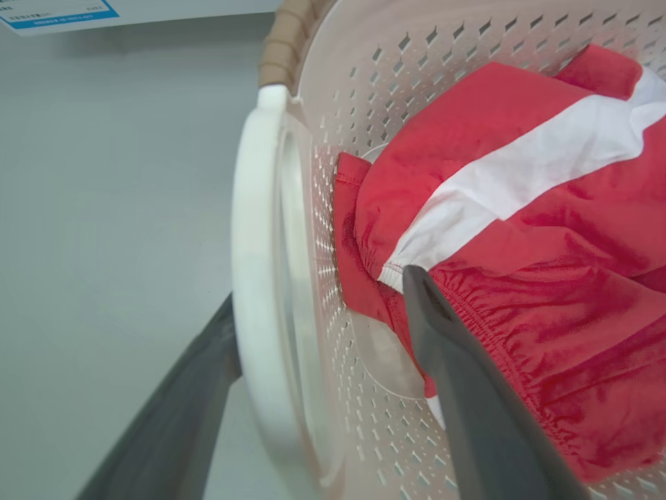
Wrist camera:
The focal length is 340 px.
Q1. I need to know if the point at (351,169) is closer than 30 centimetres to the camera.
a: No b: Yes
A1. b

Q2. Determine whether the point at (377,258) is positioned farther from the camera than the point at (80,252).
a: No b: Yes
A2. a

Q3. I want to know how far the point at (559,20) is from the camera.
a: 24.9 centimetres b: 8.7 centimetres c: 14.8 centimetres
A3. c

Q4. Can you tell how far the point at (497,24) is from the camera?
a: 42.1 centimetres b: 24.5 centimetres c: 14.2 centimetres d: 8.3 centimetres
A4. c

Q5. Range to the point at (639,103)?
a: 16.0 centimetres b: 10.2 centimetres
A5. a

Q6. How far is the point at (481,136) from where the picture was taken?
a: 8.1 centimetres b: 16.1 centimetres c: 4.1 centimetres
A6. b

Q7. Can you estimate how far the point at (481,136) is from the point at (351,169)?
a: 11.5 centimetres b: 20.6 centimetres c: 3.6 centimetres d: 6.4 centimetres
A7. d

